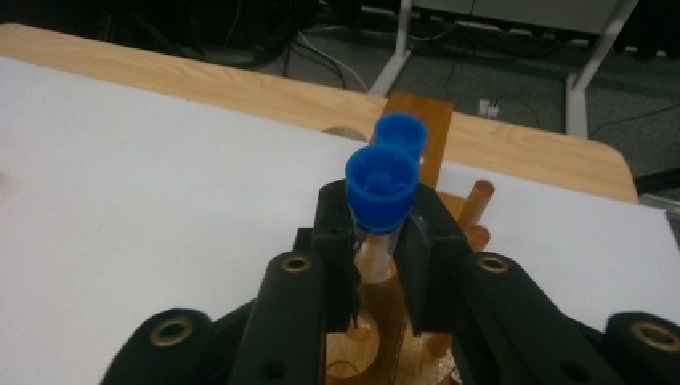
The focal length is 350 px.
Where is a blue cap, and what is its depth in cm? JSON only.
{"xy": [400, 132], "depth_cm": 9.7}
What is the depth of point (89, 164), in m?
0.279
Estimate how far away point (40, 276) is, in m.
0.213
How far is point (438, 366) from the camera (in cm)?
16.5
